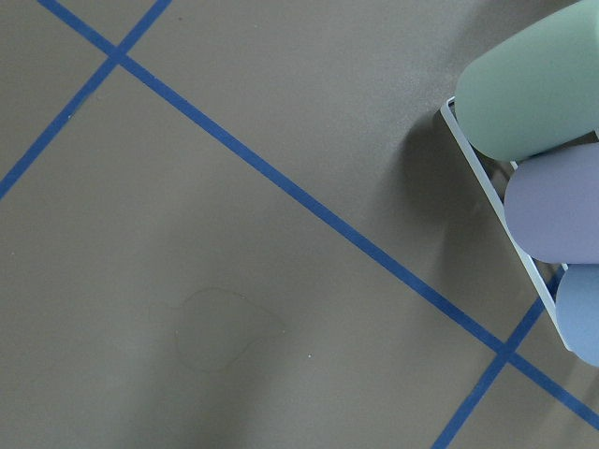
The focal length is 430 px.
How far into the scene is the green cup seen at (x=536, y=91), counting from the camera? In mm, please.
243 mm
